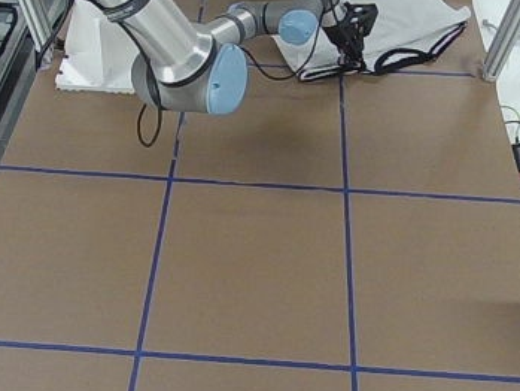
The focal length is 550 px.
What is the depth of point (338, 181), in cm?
125.7
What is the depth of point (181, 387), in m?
0.986
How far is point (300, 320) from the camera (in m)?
1.059
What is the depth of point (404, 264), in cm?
113.2
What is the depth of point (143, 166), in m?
1.271
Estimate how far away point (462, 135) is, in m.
1.335
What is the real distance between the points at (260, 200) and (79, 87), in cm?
57.3
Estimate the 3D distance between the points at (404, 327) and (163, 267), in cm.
48.9
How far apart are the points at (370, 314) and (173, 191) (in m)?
0.497
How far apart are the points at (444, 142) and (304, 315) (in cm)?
57.3
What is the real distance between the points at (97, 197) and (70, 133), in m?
0.218
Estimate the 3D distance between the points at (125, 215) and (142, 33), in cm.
49.8
